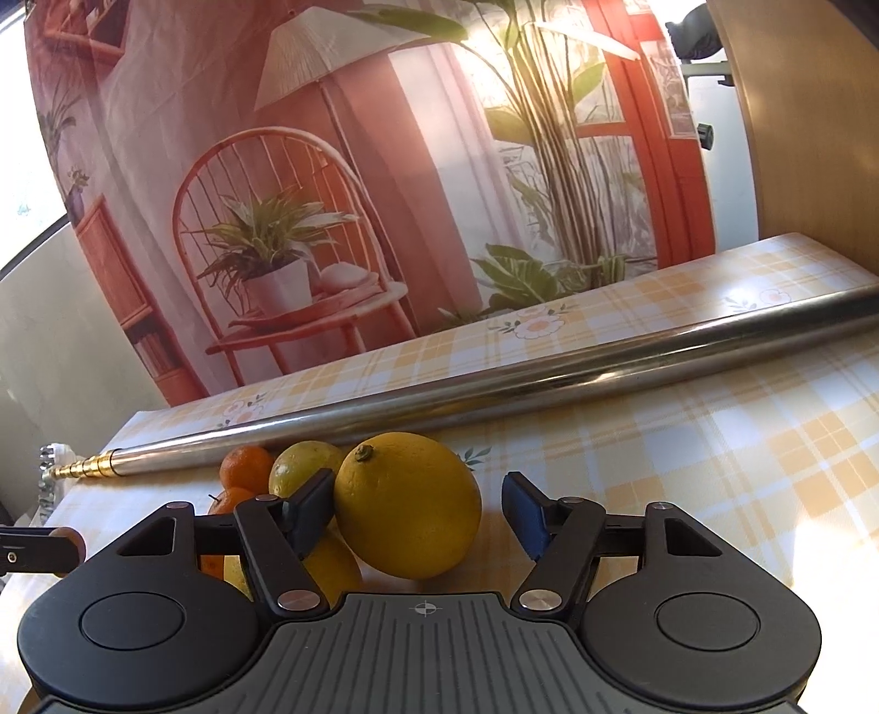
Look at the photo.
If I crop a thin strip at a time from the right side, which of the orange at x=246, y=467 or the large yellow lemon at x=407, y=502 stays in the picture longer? The orange.
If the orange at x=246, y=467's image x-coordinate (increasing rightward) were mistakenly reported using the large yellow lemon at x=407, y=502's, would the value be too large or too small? Too large.
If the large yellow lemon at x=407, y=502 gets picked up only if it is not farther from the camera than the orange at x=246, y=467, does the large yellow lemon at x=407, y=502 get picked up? Yes.
